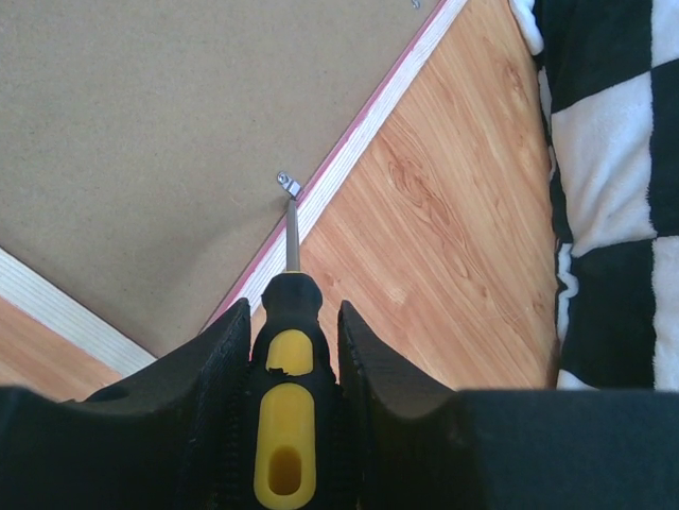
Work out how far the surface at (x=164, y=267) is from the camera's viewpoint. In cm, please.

22.1

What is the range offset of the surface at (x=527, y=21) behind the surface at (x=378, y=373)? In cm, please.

35.6

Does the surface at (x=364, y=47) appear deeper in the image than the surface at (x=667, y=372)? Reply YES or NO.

NO.

